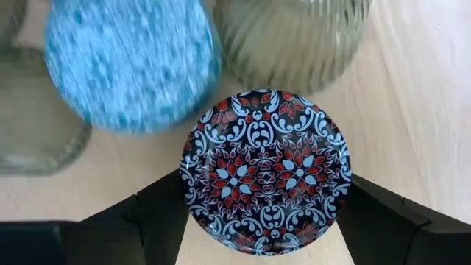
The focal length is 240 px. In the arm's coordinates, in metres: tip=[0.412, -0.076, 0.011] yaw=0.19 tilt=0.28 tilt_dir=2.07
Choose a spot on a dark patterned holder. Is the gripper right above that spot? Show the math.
Dark patterned holder: pixel (266, 171)
Going straight down, the gripper lands at: (259, 176)
Error right in the image ≈ 0.002 m
Error up in the image ≈ 0.008 m
Image right, in the arm's axes = (cos(yaw), sin(yaw)) = (cos(0.19), sin(0.19)) = (0.982, 0.189)
Image up, in the arm's axes = (-sin(yaw), cos(yaw)) = (-0.189, 0.982)
Move = error right * image right + error up * image up = 0.002 * (0.982, 0.189) + 0.008 * (-0.189, 0.982) = (0.000, 0.008) m
Goal = tip + move = (0.412, -0.076) + (0.000, 0.008) = (0.412, -0.068) m
Length of the move = sqrt(0.000^2 + 0.008^2) = 0.008 m
Lined up (within 0.02 m)? 0.008 < 0.02, so yes
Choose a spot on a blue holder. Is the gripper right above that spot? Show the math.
Blue holder: pixel (129, 62)
Going straight down, the gripper lands at: (259, 176)
Error right in the image ≈ -0.048 m
Error up in the image ≈ 0.047 m
Image right, in the arm's axes = (cos(yaw), sin(yaw)) = (cos(0.19), sin(0.19)) = (0.982, 0.189)
Image up, in the arm's axes = (-sin(yaw), cos(yaw)) = (-0.189, 0.982)
Move = error right * image right + error up * image up = -0.048 * (0.982, 0.189) + 0.047 * (-0.189, 0.982) = (-0.056, 0.037) m
Goal = tip + move = (0.412, -0.076) + (-0.056, 0.037) = (0.356, -0.039) m
Length of the move = sqrt((-0.056)^2 + 0.037^2) = 0.067 m
Lined up (within 0.02 m)? 0.067 >= 0.02, so no
